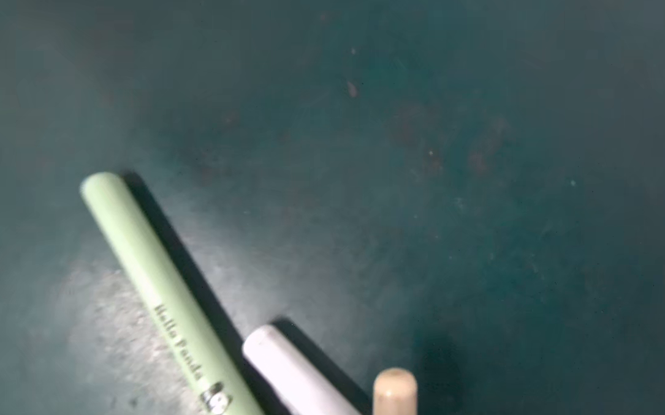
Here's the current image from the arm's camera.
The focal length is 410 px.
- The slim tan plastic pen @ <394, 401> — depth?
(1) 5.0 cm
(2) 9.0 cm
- (2)
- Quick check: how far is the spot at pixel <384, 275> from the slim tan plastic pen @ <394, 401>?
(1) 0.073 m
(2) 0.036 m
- (2)
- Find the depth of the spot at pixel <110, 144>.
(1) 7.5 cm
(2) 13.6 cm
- (2)
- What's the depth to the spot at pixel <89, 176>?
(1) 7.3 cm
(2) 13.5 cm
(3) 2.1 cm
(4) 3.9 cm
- (2)
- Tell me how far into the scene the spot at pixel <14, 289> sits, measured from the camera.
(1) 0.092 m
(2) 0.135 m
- (2)
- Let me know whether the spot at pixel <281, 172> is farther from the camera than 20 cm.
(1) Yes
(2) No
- (2)
